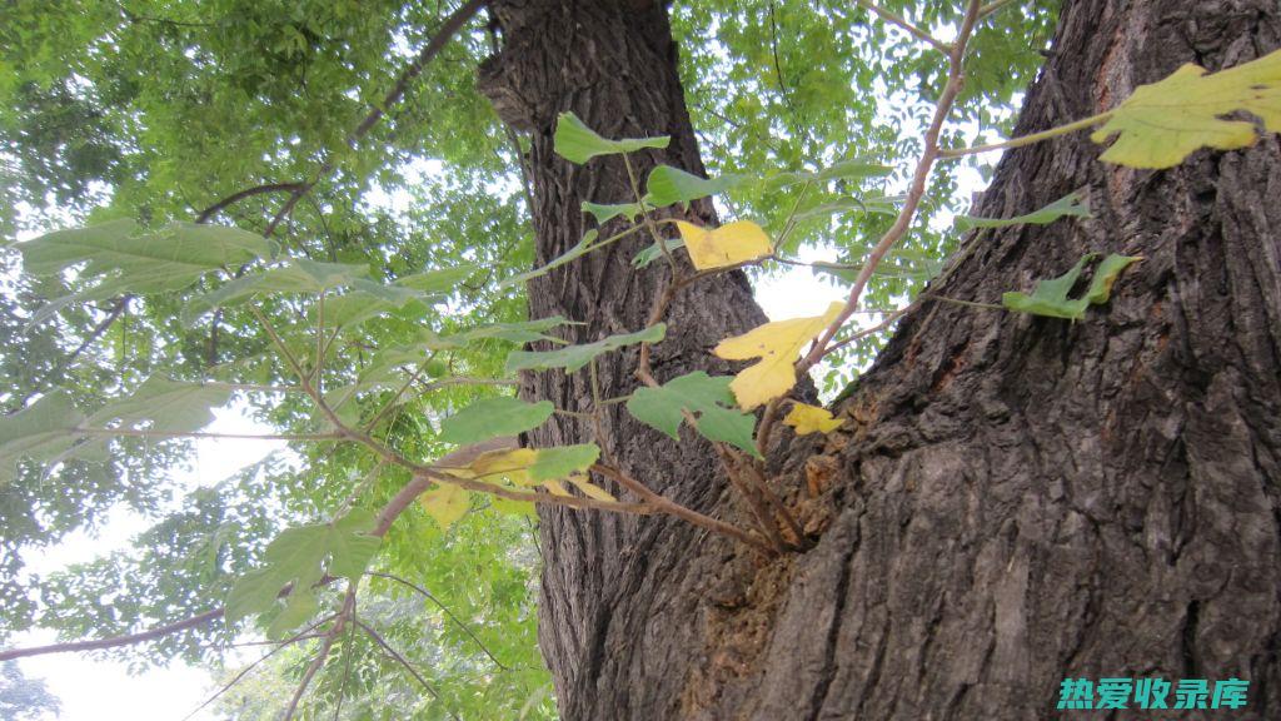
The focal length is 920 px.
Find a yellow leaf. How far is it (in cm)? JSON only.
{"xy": [771, 356], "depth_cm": 51.7}
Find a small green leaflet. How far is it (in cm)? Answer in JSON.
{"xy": [579, 352], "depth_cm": 53.0}
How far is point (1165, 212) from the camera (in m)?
0.679
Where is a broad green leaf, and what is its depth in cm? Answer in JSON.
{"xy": [144, 252], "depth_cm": 47.9}
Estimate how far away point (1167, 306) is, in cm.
61.9
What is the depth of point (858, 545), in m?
0.617
